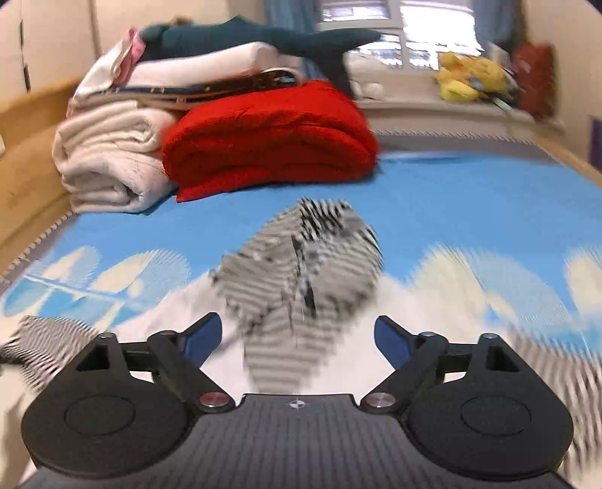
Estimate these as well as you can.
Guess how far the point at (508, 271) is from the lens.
13.7 in

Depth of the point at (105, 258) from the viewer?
22.4 in

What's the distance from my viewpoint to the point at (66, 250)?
25.0 in

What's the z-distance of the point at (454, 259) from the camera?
15.6 in

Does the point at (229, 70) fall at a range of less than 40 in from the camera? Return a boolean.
true

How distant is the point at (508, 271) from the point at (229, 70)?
30.4 in

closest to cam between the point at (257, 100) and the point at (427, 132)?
the point at (257, 100)

